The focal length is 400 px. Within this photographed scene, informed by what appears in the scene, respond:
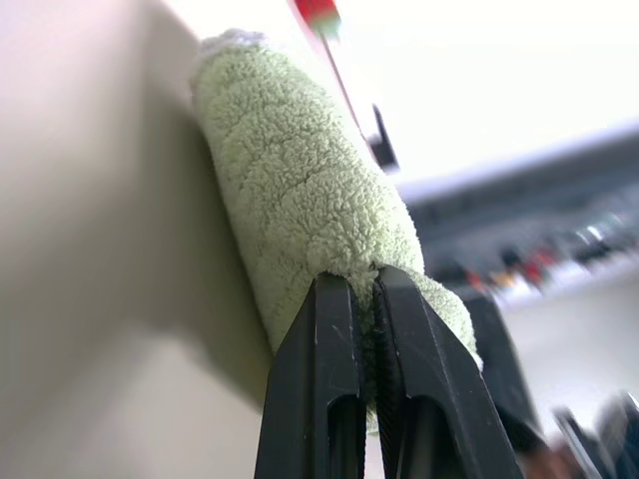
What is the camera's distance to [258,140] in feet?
0.372

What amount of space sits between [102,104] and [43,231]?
37mm

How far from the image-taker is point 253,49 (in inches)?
5.08

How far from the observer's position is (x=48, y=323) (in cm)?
6.5

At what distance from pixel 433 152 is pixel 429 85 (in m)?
0.245

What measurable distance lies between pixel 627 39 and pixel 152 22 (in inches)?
40.88

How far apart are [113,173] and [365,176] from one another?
0.060 metres

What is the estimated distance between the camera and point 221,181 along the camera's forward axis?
4.60 inches

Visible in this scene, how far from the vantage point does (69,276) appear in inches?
2.78

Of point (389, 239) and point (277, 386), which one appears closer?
point (277, 386)

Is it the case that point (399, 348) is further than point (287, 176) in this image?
No

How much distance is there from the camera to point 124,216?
87 millimetres

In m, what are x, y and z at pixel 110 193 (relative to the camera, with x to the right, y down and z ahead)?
(-0.045, -0.011, 0.085)

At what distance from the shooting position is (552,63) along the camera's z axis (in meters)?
0.829

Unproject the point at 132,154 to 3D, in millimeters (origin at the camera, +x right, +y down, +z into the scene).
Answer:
(-45, -21, 95)

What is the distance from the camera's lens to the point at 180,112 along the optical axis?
0.117 m

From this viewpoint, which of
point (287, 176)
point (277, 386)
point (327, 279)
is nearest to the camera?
point (277, 386)

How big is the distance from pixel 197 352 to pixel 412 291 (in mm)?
51

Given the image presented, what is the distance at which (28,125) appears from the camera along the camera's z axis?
2.82 inches

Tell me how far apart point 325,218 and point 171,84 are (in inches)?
2.60

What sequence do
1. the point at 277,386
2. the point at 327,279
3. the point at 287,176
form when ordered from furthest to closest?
the point at 287,176
the point at 327,279
the point at 277,386

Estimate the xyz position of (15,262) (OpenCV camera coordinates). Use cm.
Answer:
(-4.9, 0.4, 6.3)
